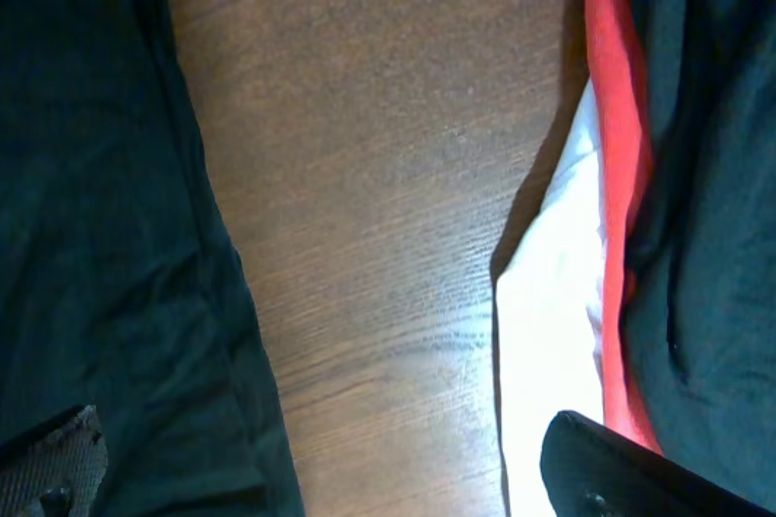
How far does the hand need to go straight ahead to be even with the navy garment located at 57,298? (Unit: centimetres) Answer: approximately 11.1 cm
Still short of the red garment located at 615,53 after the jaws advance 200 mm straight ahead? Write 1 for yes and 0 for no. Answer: 0
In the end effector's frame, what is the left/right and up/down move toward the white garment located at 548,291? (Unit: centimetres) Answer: right: 10.2 cm and down: 3.1 cm
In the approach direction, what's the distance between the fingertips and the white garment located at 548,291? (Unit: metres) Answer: approximately 0.117 m
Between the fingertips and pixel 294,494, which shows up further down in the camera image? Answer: pixel 294,494
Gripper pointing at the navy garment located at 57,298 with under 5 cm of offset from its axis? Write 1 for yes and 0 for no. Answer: 0
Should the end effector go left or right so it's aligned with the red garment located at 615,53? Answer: right
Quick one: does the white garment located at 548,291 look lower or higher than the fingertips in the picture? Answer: higher
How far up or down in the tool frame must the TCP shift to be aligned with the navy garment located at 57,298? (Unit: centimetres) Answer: down: 3.2 cm
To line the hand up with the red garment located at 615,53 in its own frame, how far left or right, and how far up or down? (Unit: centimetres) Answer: right: 10.8 cm and up: 6.9 cm
